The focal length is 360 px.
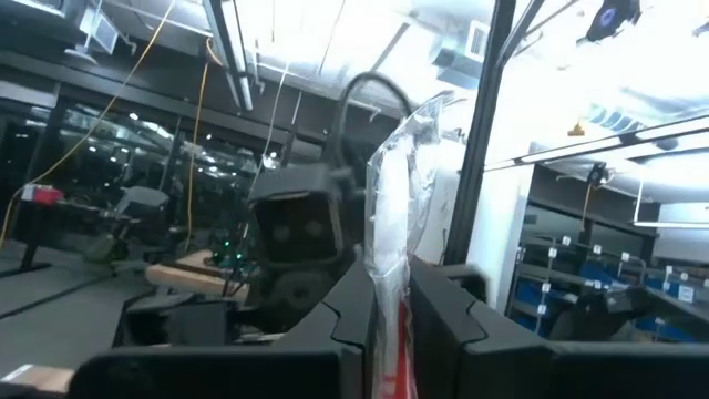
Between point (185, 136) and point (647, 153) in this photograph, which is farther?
point (185, 136)

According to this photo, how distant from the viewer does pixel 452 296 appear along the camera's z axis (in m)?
0.08

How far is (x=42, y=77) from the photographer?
4148mm

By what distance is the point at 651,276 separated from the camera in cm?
455.7

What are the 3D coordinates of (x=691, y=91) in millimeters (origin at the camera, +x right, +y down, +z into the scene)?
(2757, -917, 2926)

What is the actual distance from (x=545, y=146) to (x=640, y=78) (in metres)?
1.04

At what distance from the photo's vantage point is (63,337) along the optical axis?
8.611ft

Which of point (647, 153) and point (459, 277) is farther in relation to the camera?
point (647, 153)

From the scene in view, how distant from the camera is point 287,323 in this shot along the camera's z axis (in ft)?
0.62

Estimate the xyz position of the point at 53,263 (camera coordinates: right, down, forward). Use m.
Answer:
(-3.573, 0.710, 4.185)

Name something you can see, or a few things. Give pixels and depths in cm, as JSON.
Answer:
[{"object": "wrapper", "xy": [390, 290], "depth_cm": 8.9}]

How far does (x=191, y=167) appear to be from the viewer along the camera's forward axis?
451.0 centimetres

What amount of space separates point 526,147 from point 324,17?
2544mm

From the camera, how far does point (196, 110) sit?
4.55 m

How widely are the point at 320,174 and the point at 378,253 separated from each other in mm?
111

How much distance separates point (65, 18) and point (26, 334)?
3143mm

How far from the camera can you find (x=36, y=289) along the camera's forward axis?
3.35 meters
